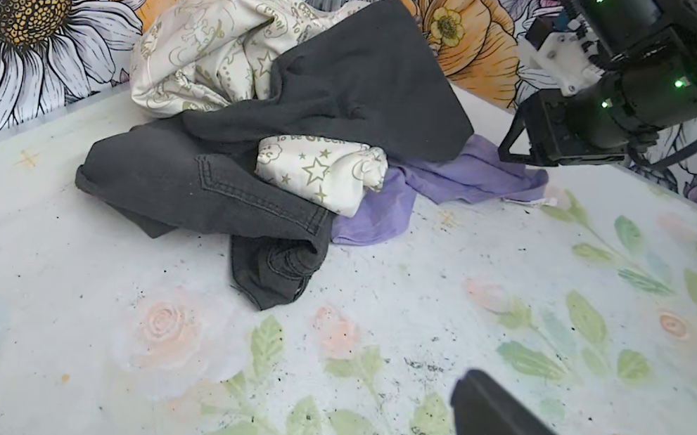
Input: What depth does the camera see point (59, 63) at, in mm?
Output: 544
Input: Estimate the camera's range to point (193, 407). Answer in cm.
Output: 37.8
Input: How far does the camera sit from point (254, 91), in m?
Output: 0.513
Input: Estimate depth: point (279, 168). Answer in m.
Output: 0.437
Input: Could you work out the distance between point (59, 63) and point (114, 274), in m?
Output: 0.311
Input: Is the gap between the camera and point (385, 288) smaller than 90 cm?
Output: Yes
